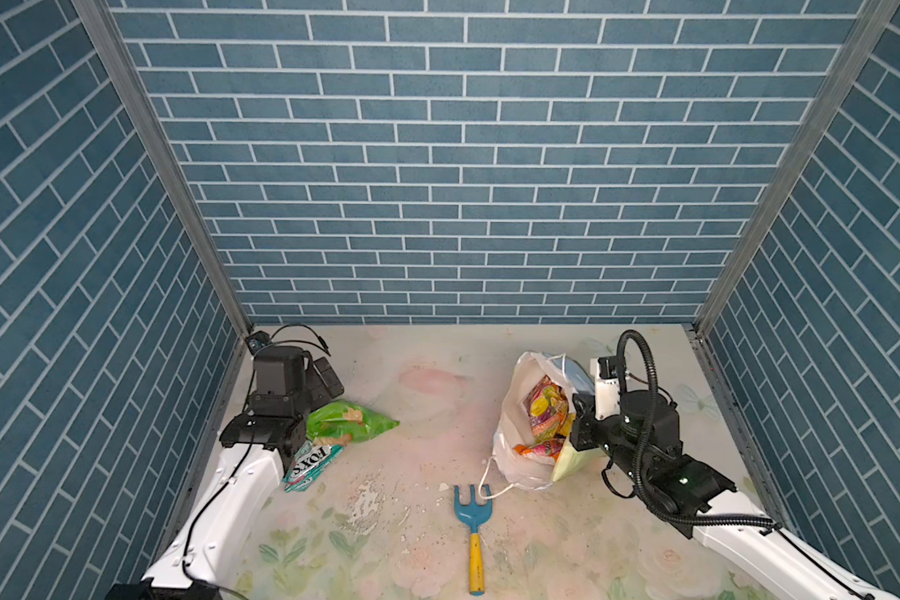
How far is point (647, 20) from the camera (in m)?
0.771
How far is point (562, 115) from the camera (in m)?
0.882
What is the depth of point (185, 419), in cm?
101.9
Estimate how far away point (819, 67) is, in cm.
83.2
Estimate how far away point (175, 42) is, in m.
0.800
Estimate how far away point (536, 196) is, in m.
1.007
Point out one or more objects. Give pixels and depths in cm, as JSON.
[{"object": "blue yellow toy rake", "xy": [475, 513], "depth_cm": 90.3}]
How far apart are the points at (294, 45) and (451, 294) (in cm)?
59.5
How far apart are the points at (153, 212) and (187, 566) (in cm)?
76.7
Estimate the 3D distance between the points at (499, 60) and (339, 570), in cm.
92.3
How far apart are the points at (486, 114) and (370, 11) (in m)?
0.246
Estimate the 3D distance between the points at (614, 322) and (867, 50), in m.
0.682
